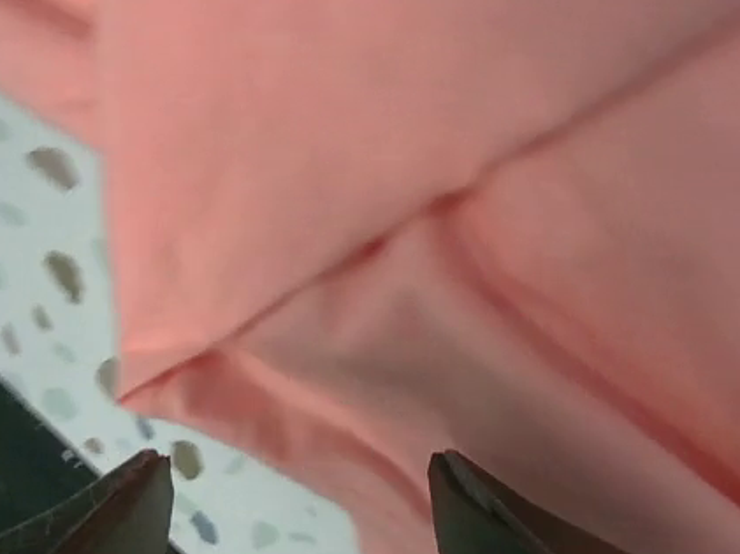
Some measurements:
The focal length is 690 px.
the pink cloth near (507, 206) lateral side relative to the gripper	right
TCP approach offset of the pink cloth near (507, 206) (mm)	30
